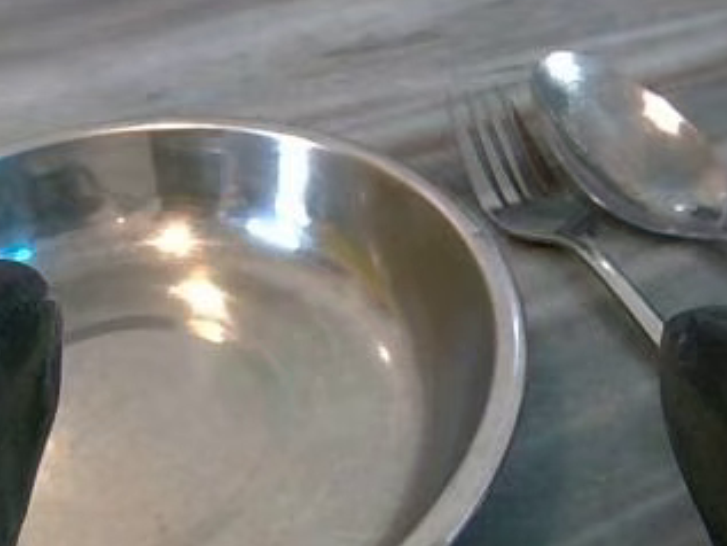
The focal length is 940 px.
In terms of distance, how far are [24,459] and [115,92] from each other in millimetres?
255

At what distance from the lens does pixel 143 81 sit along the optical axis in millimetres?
328

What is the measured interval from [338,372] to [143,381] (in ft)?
0.144

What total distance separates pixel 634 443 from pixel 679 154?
106 mm

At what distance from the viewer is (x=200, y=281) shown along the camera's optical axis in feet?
0.726

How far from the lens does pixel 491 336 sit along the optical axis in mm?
169

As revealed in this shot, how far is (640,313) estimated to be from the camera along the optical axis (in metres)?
0.214

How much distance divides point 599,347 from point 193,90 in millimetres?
177

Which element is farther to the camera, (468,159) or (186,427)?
(468,159)

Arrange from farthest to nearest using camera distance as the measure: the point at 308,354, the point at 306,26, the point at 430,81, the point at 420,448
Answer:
the point at 306,26, the point at 430,81, the point at 308,354, the point at 420,448

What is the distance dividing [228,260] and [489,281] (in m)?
0.072

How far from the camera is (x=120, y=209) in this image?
0.749 feet

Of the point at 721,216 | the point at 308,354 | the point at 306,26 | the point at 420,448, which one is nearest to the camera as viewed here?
the point at 420,448

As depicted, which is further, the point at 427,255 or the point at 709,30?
the point at 709,30

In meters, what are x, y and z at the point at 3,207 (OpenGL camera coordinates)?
(-0.088, 0.016, -0.221)

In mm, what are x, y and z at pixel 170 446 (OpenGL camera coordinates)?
(-40, -36, -189)

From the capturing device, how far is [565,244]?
235mm

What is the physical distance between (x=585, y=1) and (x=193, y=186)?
202 millimetres

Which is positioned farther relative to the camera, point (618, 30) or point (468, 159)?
point (618, 30)

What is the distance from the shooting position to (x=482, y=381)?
0.165 m

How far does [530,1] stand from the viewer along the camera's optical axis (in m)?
0.366

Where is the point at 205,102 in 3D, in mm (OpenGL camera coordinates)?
(-54, 58, -312)

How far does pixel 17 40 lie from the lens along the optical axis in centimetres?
36.4
